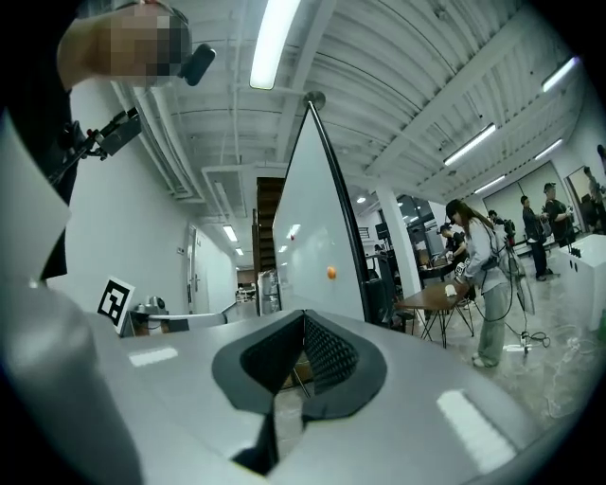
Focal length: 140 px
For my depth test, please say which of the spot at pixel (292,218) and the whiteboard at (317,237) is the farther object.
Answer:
the spot at pixel (292,218)
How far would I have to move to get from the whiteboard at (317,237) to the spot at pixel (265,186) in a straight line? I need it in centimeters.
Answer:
about 211.2 cm
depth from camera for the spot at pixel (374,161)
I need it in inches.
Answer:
about 85.8 in
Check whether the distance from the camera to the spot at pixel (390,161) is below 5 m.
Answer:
yes
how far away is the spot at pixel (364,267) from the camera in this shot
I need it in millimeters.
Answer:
about 234 mm
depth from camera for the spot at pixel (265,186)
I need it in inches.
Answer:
about 87.1 in
